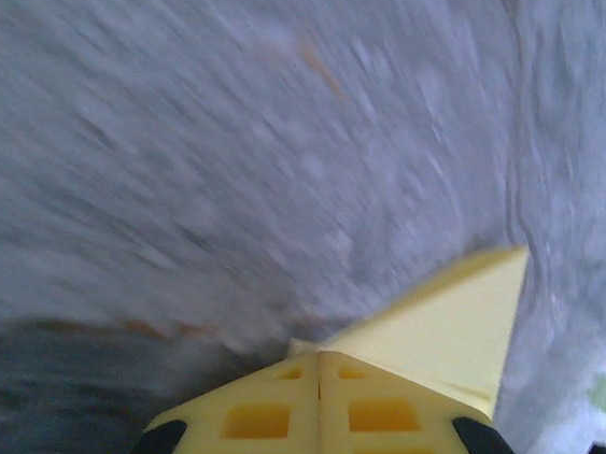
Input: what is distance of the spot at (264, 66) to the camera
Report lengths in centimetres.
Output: Roughly 6.6 cm from the viewpoint.
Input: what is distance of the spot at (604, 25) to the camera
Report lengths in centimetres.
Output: Roughly 13.4 cm from the viewpoint.
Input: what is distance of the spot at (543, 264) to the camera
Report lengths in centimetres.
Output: Roughly 16.2 cm from the viewpoint.
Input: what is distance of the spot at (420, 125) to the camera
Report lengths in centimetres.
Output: Roughly 9.3 cm from the viewpoint.
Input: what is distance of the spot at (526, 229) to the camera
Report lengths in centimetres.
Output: Roughly 14.3 cm from the viewpoint.
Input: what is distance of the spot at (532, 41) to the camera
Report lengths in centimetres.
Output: Roughly 11.0 cm from the viewpoint.
